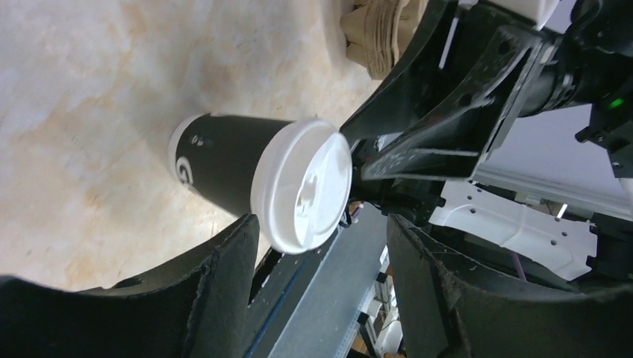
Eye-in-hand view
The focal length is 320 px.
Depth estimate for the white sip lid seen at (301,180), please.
roughly 17.5 centimeters
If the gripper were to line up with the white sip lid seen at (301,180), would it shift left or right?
left
